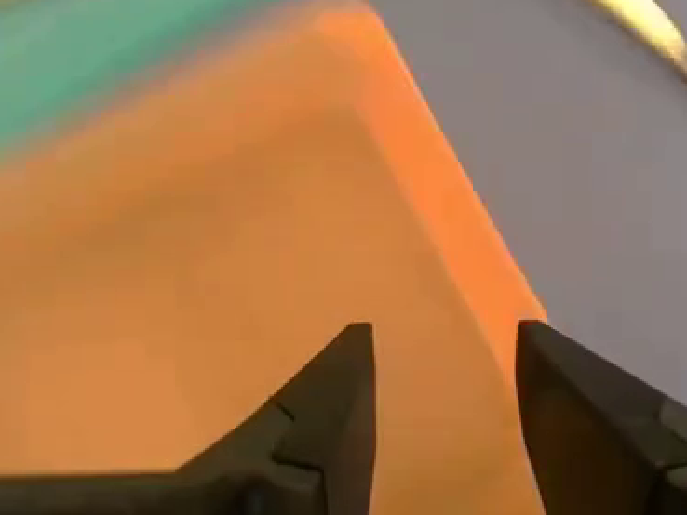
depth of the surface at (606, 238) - 9.6 inches
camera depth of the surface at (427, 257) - 9.6 inches
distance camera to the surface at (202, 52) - 10.1 inches
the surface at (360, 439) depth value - 3.3 inches
